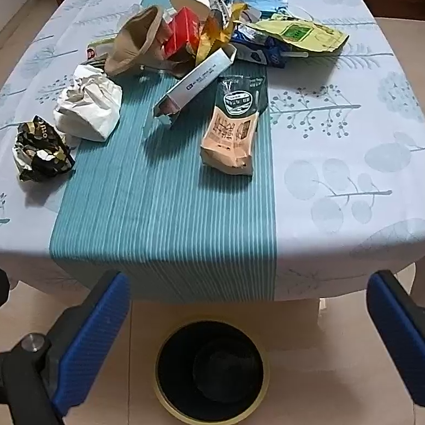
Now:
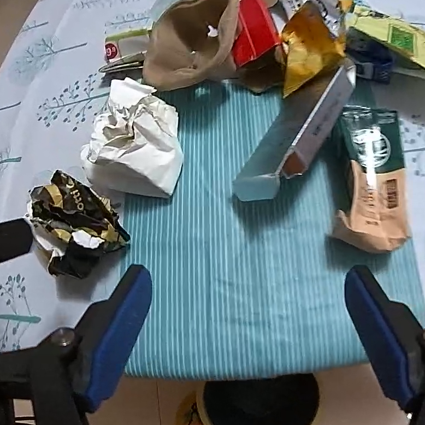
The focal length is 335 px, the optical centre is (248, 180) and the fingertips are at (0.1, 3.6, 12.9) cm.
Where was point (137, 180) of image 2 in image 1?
[85, 127]
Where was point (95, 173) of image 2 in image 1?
[61, 123]
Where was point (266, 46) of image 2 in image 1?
[183, 43]
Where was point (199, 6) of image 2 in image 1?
[144, 19]
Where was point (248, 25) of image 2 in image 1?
[176, 30]
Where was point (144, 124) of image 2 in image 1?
[91, 90]
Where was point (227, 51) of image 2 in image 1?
[149, 44]
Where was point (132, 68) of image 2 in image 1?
[101, 64]
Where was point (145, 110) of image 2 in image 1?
[94, 82]
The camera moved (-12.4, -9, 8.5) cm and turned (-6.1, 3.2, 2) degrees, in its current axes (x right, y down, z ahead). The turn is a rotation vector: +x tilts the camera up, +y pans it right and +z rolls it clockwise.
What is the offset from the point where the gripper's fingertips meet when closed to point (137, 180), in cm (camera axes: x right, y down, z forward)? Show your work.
In image 1: (85, 127)
Lens distortion: too large to triangulate
Estimated depth ≈ 23.7 cm
Right of the camera ≈ -8.1 cm
Down from the camera ≈ 0.0 cm
From the fingertips = (right, down, depth) - fingertips = (-8.1, 0.0, 23.7) - (0.1, 3.6, 12.9) = (-8.2, -3.6, 10.8) cm
Would closing now pinch that exact spot? no
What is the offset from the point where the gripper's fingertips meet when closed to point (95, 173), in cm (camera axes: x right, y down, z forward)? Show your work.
In image 1: (61, 123)
Lens distortion: too large to triangulate
Estimated depth ≈ 23.1 cm
Right of the camera ≈ -11.3 cm
Down from the camera ≈ -0.5 cm
From the fingertips = (right, down, depth) - fingertips = (-11.3, -0.5, 23.1) - (0.1, 3.6, 12.9) = (-11.4, -4.1, 10.2) cm
Would closing now pinch that exact spot? no
